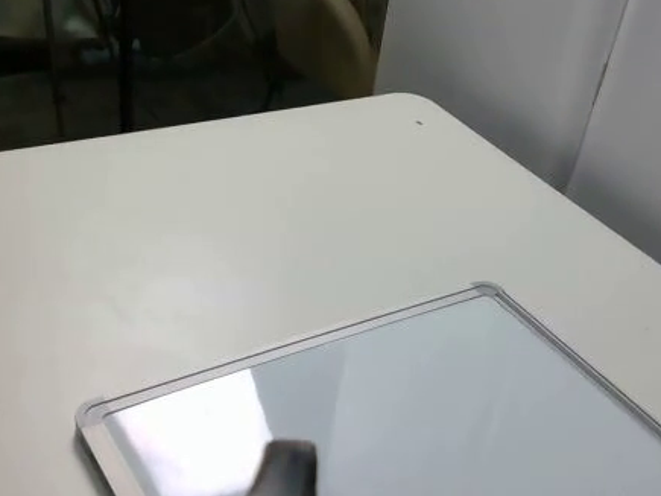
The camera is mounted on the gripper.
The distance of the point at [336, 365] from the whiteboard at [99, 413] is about 19 cm.
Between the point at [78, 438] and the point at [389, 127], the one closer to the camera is the point at [78, 438].
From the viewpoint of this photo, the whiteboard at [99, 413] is 64 cm away.
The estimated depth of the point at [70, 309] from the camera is 74 cm.
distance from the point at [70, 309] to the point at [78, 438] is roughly 14 cm
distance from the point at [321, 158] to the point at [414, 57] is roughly 32 cm
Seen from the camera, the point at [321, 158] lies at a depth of 101 cm.
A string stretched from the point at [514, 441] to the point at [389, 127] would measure 51 cm.
